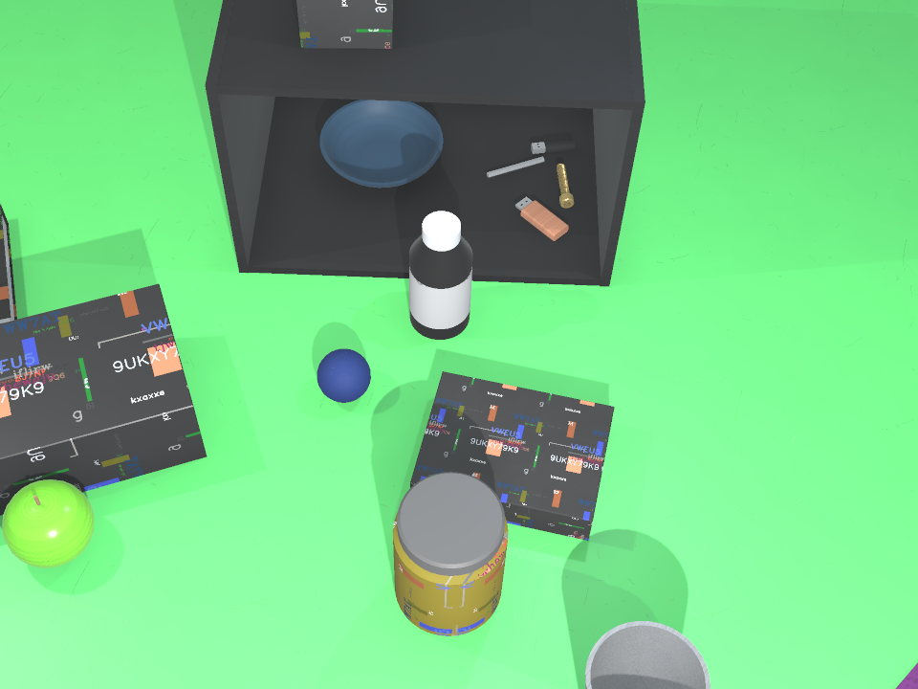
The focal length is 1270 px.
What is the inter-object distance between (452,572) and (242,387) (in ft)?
0.944

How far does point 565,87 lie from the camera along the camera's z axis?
0.926 metres

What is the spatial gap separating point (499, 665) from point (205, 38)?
707mm

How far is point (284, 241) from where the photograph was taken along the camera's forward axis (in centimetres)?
110.3

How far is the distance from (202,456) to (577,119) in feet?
1.587

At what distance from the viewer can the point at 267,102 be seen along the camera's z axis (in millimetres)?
1159

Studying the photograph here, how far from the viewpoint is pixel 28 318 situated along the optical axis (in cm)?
96.7

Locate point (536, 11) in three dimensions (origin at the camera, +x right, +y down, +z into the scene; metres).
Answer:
(0.060, -0.256, 0.975)

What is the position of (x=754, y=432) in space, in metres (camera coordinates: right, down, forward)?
(0.236, 0.070, 1.011)

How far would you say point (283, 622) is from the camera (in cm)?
90.7

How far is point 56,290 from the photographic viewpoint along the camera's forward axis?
1076 millimetres

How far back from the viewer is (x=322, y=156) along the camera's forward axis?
1164 mm

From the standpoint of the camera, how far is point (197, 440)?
3.156 feet

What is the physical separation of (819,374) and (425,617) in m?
0.396

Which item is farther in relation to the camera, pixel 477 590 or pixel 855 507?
pixel 855 507

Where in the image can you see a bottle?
(440, 277)

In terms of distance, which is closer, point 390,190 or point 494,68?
point 494,68

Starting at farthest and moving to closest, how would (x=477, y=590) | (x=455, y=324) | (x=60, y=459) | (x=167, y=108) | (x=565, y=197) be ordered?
(x=167, y=108)
(x=565, y=197)
(x=455, y=324)
(x=60, y=459)
(x=477, y=590)
